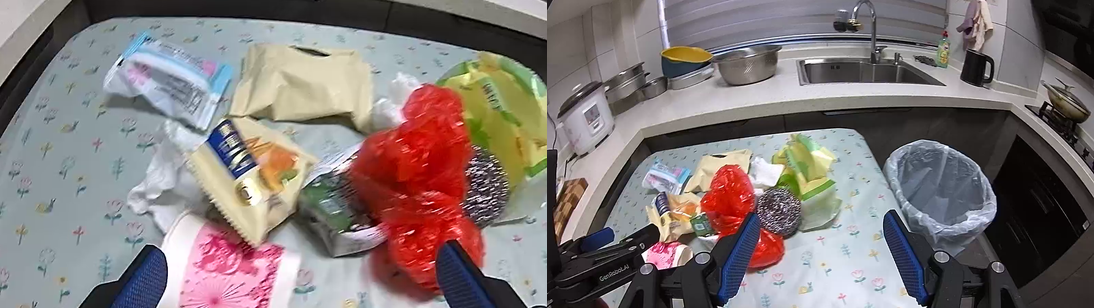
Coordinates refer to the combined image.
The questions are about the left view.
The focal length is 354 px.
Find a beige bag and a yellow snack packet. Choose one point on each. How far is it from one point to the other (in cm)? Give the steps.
Beige bag: pixel (304, 82), depth ≈ 33.4 cm
Yellow snack packet: pixel (252, 174), depth ≈ 21.4 cm
Gap across the image ≈ 8.4 cm
Depth gap = 33.4 - 21.4 = 12.0 cm
Straight-line distance = √(gap across the image² + depth gap²) = √(8.4² + 12.0²) = 14.6 cm
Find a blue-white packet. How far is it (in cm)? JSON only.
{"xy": [172, 74], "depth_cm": 31.0}
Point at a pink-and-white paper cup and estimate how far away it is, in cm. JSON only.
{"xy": [229, 283], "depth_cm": 19.6}
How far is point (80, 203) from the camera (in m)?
0.260
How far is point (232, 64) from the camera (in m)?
0.397
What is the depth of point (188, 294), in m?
0.187
